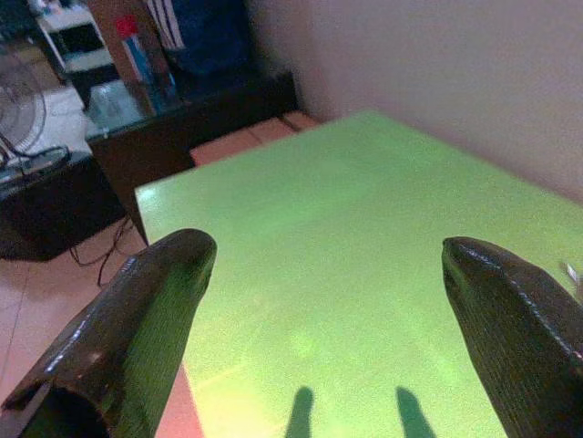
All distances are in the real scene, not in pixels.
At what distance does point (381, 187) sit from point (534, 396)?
435 mm

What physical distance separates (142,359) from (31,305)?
4.630ft

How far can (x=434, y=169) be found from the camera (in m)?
0.50

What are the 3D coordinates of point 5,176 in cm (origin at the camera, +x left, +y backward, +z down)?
(99.0, -126.2, -15.2)

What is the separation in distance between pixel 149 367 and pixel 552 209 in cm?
46.0

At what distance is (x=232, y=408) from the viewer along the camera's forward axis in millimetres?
292

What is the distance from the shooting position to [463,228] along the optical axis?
405 millimetres

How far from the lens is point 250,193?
0.53 meters

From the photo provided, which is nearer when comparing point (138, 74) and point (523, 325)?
point (523, 325)

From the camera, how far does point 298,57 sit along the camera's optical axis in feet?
2.95

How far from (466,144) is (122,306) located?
21.89 inches

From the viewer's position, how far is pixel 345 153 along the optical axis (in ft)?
1.87

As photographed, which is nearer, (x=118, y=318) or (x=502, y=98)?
(x=118, y=318)

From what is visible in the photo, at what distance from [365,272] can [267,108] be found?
0.68 metres

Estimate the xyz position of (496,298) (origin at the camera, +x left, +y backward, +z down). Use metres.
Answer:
(-0.042, -0.077, 0.016)

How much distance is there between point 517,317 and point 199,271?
70 mm

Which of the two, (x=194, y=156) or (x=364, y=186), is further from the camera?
(x=194, y=156)

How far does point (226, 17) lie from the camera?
3.270 ft

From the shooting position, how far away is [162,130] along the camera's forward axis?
871mm

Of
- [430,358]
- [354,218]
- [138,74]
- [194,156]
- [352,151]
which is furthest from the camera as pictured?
[138,74]

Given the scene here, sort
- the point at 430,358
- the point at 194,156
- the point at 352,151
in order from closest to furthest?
the point at 430,358, the point at 352,151, the point at 194,156

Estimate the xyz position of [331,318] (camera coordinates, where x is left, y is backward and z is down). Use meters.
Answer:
(-0.034, -0.341, 0.090)

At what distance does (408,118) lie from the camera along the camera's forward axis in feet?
2.05
